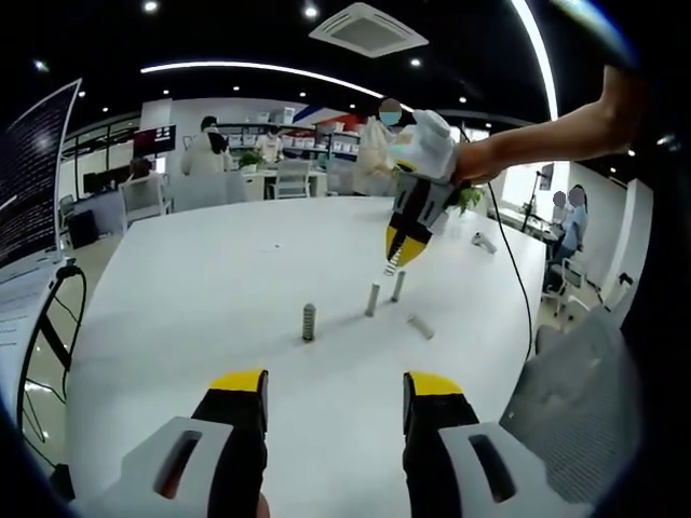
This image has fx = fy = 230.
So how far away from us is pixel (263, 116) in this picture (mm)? 4399mm.
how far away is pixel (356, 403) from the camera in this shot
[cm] 22cm.
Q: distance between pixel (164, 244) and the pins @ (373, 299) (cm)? 61cm.
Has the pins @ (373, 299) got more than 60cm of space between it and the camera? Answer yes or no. No.
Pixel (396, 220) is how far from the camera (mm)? 310mm.
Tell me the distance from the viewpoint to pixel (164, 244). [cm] 53cm.
